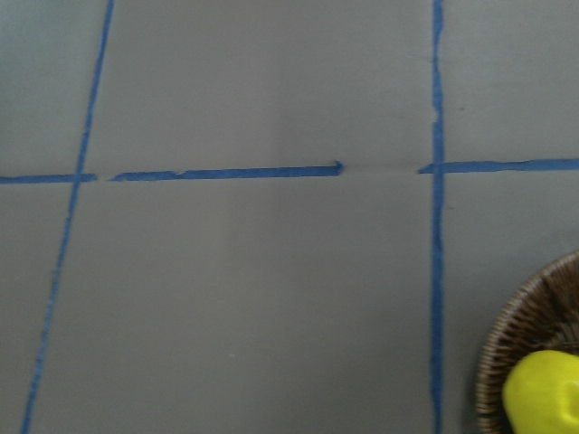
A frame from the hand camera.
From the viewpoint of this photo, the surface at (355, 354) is 36.6 cm away.
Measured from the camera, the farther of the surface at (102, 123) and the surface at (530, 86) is the surface at (102, 123).
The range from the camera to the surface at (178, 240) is 43.5 cm.
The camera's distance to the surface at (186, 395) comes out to 39.5 cm.
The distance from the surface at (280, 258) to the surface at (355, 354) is 11.1 cm.
